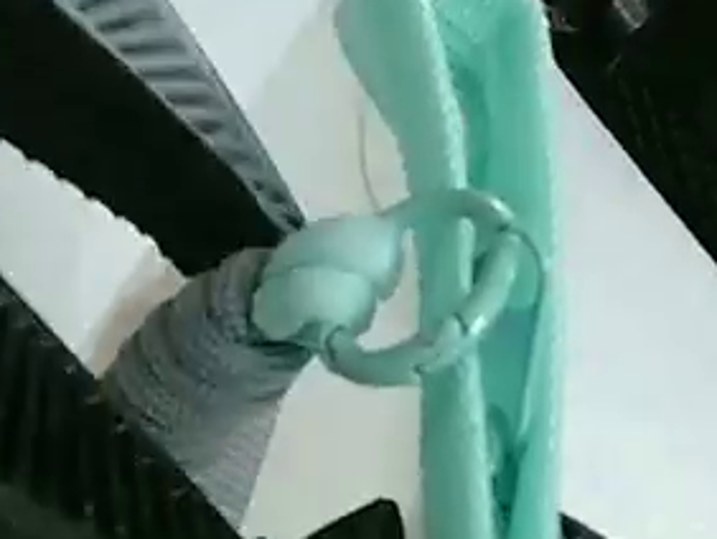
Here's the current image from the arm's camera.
shallower of the spot at (509, 453) and the spot at (286, 77) = The spot at (509, 453)
farthest of the spot at (675, 265) and the spot at (588, 392) = The spot at (675, 265)
the spot at (110, 163) depth (from camera) = 12.7 centimeters
closest between the spot at (334, 97) and the spot at (72, 6) = The spot at (72, 6)
the spot at (72, 6)–the spot at (675, 265) distance = 40.9 centimeters
